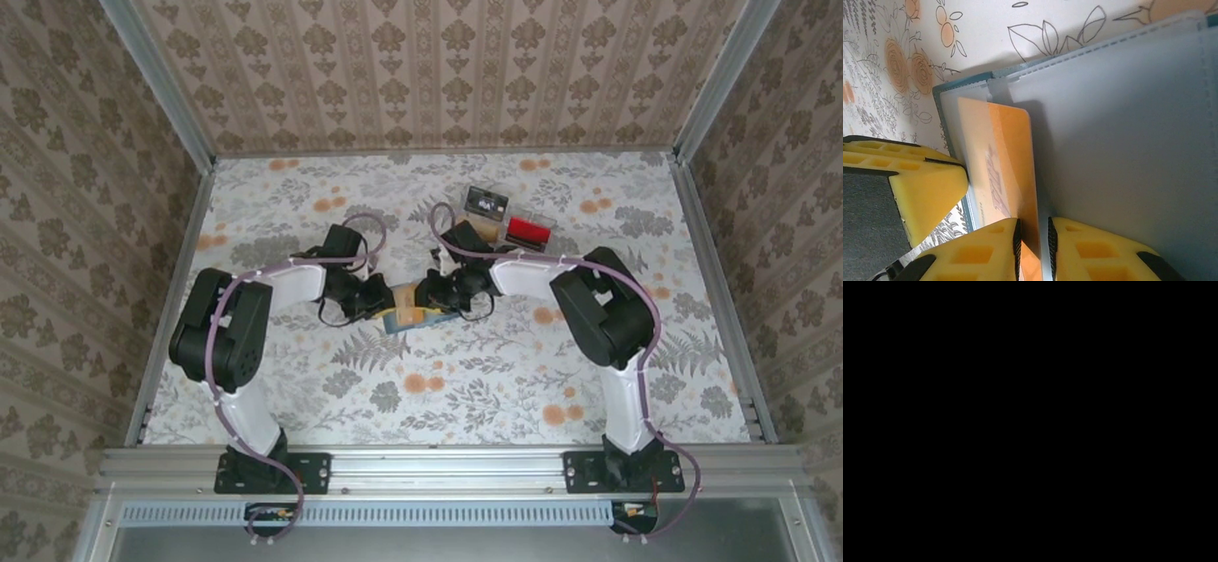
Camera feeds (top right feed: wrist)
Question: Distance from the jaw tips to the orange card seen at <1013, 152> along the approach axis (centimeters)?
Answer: 1.3 centimeters

